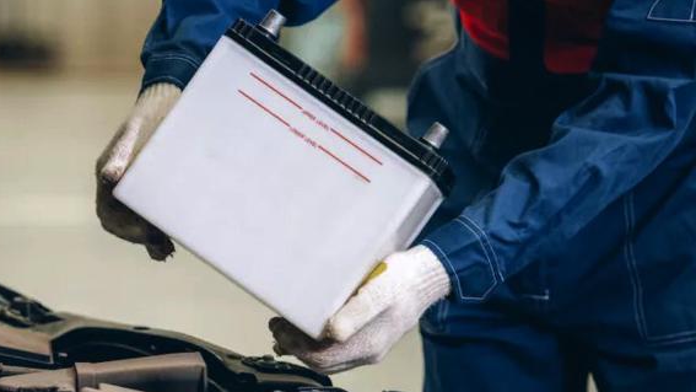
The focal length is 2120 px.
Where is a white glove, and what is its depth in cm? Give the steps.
Position in the image: (371, 315)
Edge pixels: (298, 359), (443, 268)
Span in pixels = sqrt((443 - 298)**2 + (359 - 268)**2) = 171 px
Physical span ~ 16.0 cm
Distance from the camera = focal length * physical span / span in pixels = 2120 * 16.0 / 171 = 198.4 cm
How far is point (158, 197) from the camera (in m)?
1.968
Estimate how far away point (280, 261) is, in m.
1.938
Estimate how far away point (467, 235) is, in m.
2.028
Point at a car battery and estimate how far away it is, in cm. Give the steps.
Position in the image: (284, 177)
Edge pixels: (163, 121), (414, 239)
Span in pixels = sqrt((414 - 163)**2 + (239 - 121)**2) = 277 px
Physical span ~ 25.4 cm
Distance from the camera = focal length * physical span / span in pixels = 2120 * 25.4 / 277 = 194.4 cm
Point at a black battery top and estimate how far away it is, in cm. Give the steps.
Position in the image: (344, 103)
Edge pixels: (233, 25), (452, 180)
Span in pixels = sqrt((452 - 233)**2 + (180 - 25)**2) = 268 px
Physical span ~ 24.5 cm
Distance from the camera = focal length * physical span / span in pixels = 2120 * 24.5 / 268 = 193.8 cm
